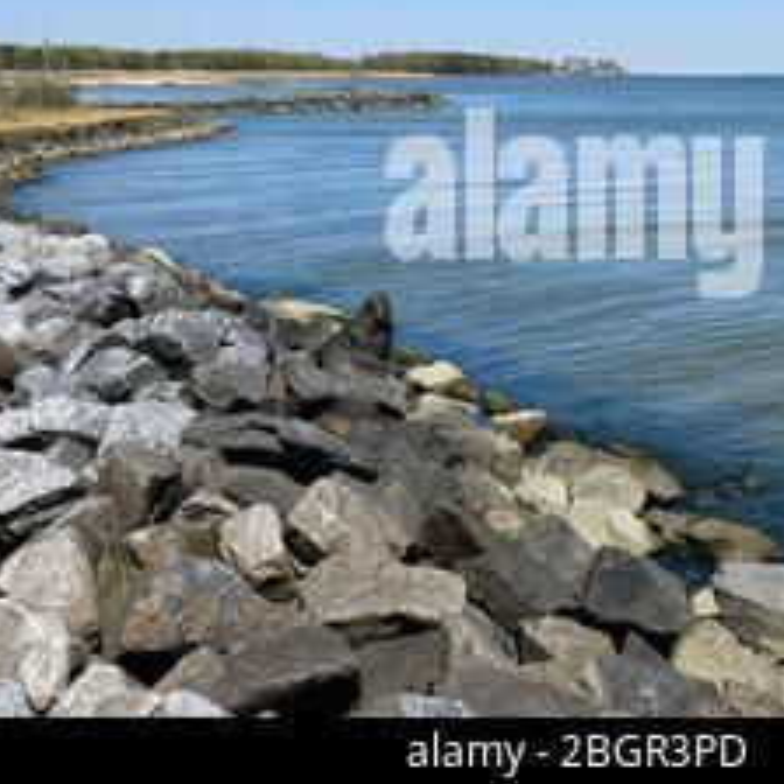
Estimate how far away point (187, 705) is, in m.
5.34
